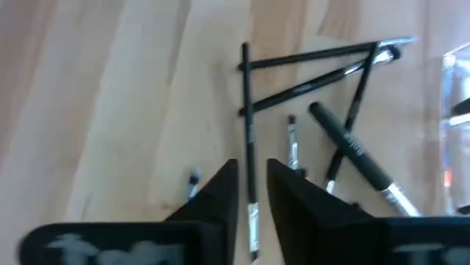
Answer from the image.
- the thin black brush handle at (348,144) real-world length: 7cm
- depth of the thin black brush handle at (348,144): 15cm
